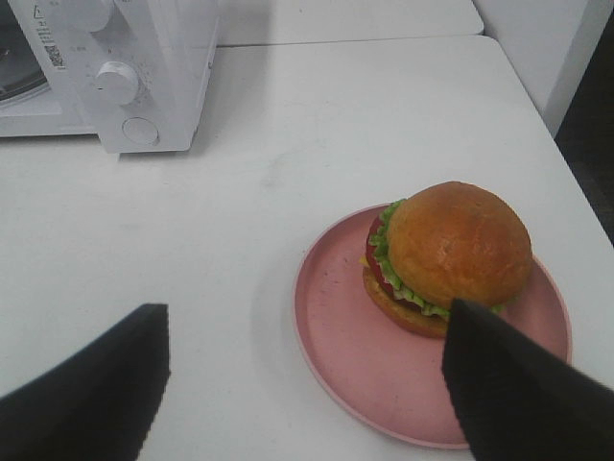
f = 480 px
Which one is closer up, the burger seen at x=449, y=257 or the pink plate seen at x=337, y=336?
Looks like the burger.
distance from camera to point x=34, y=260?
Maybe 45.4 cm.
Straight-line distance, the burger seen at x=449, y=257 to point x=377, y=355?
It comes to 10.3 cm.
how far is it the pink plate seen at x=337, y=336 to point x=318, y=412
Best guess: 5.9 cm.
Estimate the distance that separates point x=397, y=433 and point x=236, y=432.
Around 11.4 cm, point to point.
